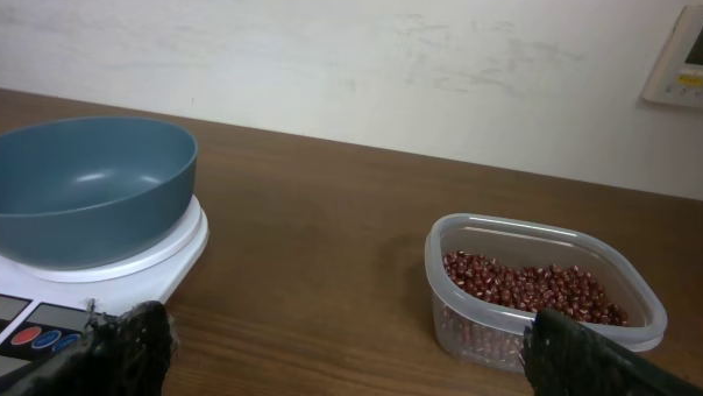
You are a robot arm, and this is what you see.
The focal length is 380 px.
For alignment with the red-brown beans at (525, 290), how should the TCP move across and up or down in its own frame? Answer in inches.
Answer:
5.4 right / 5.2 down
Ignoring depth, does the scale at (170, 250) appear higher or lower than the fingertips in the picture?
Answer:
higher
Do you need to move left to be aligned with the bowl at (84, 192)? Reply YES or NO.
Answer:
YES
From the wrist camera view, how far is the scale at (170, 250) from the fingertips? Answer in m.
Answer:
0.261
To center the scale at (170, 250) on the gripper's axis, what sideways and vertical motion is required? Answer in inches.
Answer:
5.9 left / 4.2 down
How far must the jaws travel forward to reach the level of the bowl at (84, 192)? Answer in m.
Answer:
0.243
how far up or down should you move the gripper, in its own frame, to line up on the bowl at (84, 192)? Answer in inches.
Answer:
3.2 down
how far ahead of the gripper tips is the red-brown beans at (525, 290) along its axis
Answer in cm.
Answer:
17.0
